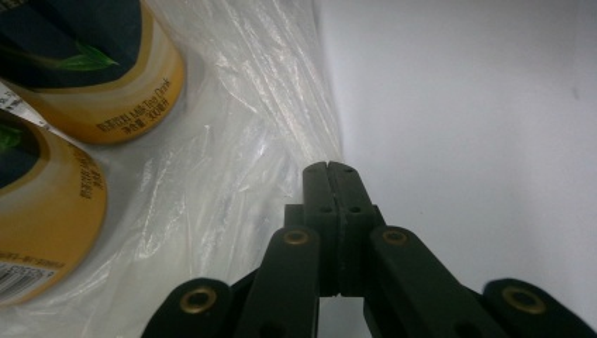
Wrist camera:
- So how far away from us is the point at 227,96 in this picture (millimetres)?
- 137mm.
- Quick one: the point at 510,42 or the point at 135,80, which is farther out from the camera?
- The point at 510,42.
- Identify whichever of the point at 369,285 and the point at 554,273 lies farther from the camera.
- The point at 554,273.
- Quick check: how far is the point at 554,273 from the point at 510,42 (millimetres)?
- 104mm.
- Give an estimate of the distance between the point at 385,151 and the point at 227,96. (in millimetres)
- 73mm.
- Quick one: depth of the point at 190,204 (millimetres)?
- 119mm.
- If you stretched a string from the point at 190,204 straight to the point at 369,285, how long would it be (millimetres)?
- 76mm.
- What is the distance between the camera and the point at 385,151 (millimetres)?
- 126mm.
